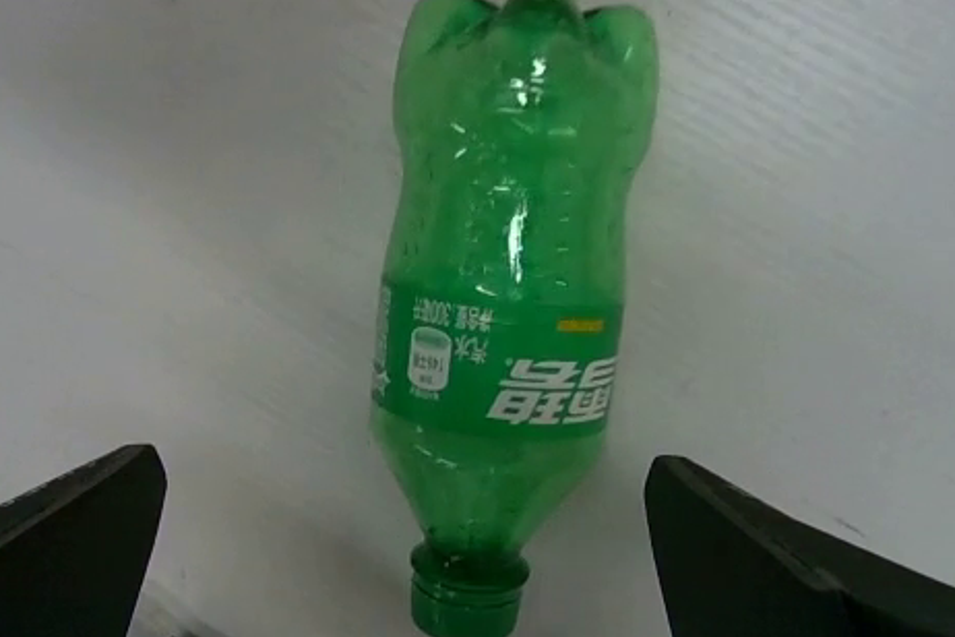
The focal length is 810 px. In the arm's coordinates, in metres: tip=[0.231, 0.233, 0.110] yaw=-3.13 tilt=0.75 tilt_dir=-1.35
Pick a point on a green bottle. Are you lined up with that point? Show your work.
Green bottle: pixel (526, 100)
Where the gripper would land if lowered straight down: (440, 434)
Gap right in the image ~ 0.018 m
Gap up in the image ~ 0.074 m
Image right, in the arm's axes = (cos(yaw), sin(yaw)) = (cos(-3.13), sin(-3.13)) = (-1.000, -0.012)
Image up, in the arm's axes = (-sin(yaw), cos(yaw)) = (0.012, -1.000)
Move = gap right * image right + gap up * image up = 0.018 * (-1.000, -0.012) + 0.074 * (0.012, -1.000) = (-0.017, -0.074) m
Target = tip + move = (0.231, 0.233) + (-0.017, -0.074) = (0.214, 0.159) m
Distance to move = sqrt((-0.017)**2 + (-0.074)**2) = 0.076 m
Lined up (within 0.02 m)? 0.076 >= 0.02, so no
